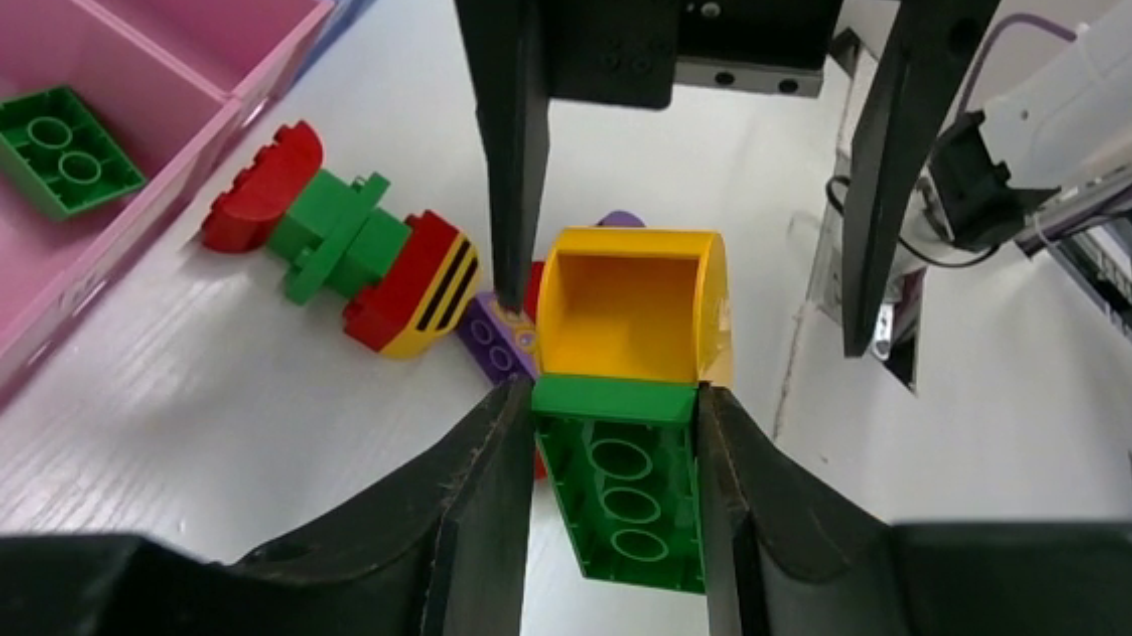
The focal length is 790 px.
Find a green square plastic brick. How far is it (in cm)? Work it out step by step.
Pixel: (65, 164)
Opposite edges: (13, 101), (100, 206)
Apparent size = √((100 − 13)² + (206 − 101)²) = 136 px
Real size ≈ 4.9 cm
Distance = focal length × real size / apparent size = 790 × 4.9 / 136 = 28.5 cm
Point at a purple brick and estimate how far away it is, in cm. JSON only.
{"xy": [498, 337], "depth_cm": 38.4}
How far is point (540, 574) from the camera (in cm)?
37.2
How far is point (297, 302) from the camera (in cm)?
34.7
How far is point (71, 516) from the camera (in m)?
0.268
